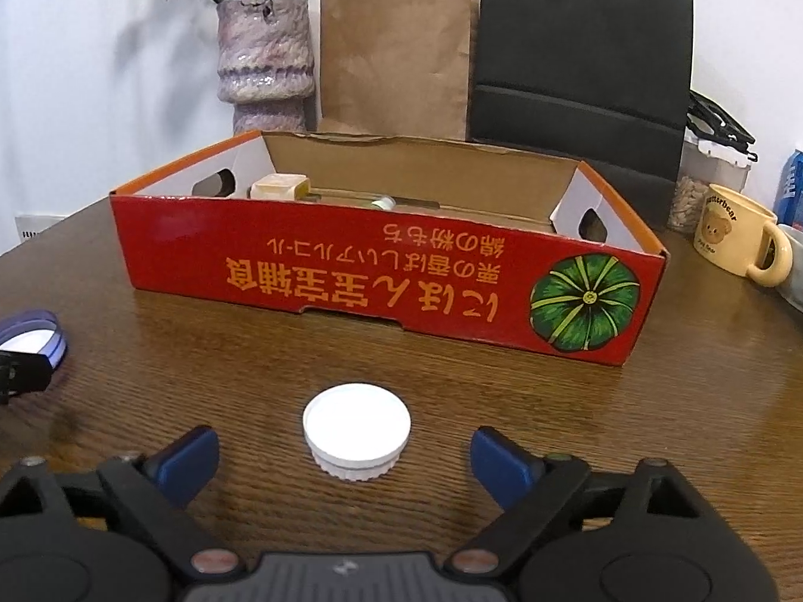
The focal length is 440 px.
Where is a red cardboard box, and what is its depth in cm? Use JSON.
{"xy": [387, 283], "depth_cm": 22.8}
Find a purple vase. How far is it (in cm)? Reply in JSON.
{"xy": [264, 62], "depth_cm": 47.3}
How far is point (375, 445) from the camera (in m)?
0.157
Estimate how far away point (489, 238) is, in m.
0.198
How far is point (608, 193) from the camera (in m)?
0.272
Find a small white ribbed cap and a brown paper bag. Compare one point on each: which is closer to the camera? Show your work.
Small white ribbed cap: pixel (357, 436), depth ≈ 16.1 cm
Brown paper bag: pixel (395, 58), depth ≈ 47.3 cm
Depths: 16.1 < 47.3
Closer to the camera: small white ribbed cap
